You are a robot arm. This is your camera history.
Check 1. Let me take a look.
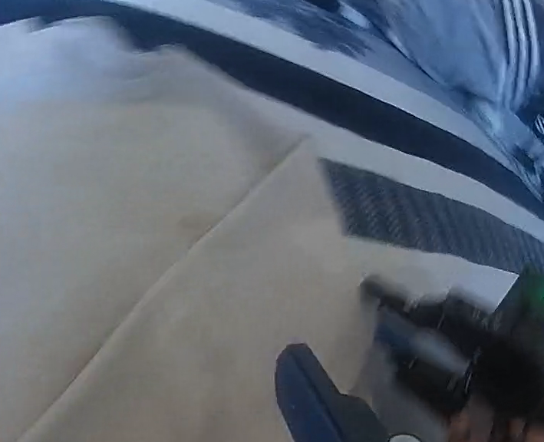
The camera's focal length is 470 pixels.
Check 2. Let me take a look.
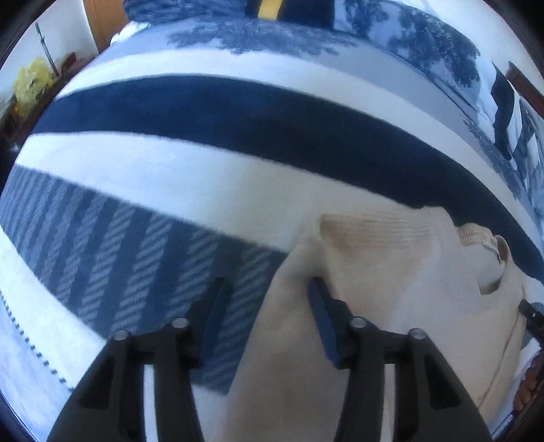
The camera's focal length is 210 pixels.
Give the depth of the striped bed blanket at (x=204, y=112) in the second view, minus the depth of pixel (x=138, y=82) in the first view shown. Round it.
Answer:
-22 centimetres
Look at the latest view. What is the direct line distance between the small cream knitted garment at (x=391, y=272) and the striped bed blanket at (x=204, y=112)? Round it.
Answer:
20 centimetres
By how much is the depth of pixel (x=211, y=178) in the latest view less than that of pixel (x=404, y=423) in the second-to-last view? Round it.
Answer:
21 centimetres
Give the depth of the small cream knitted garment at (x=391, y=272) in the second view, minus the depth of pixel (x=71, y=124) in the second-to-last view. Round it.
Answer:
-21 centimetres
